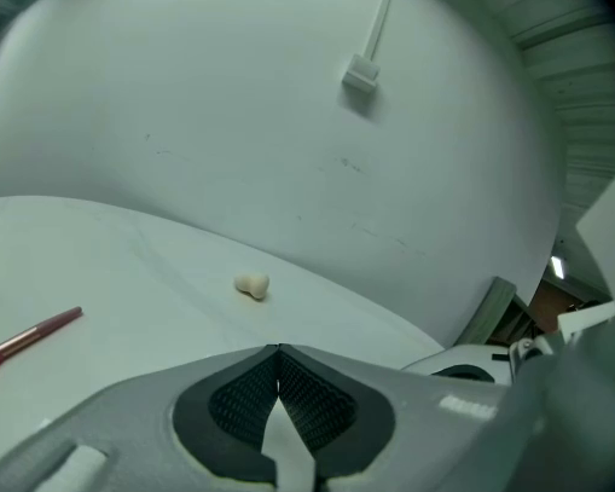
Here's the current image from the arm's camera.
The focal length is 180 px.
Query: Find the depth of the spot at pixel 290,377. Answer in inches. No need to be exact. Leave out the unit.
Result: 4
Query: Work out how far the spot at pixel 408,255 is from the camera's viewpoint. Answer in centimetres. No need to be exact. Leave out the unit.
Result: 59
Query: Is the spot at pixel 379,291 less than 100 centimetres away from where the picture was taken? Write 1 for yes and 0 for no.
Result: 1
